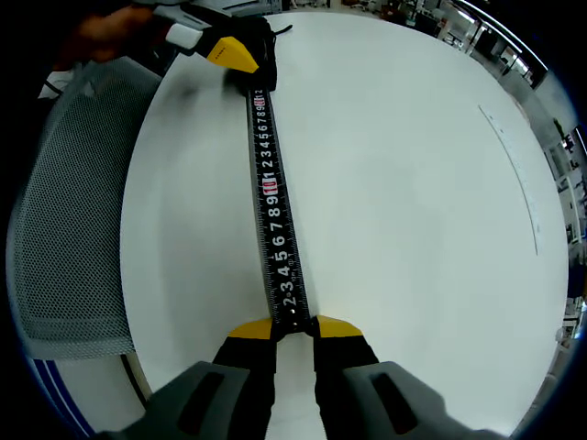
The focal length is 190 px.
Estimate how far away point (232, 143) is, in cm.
15.9
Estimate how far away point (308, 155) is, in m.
0.153
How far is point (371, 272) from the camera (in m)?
0.130
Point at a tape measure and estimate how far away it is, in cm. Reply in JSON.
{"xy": [280, 257], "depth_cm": 12.1}
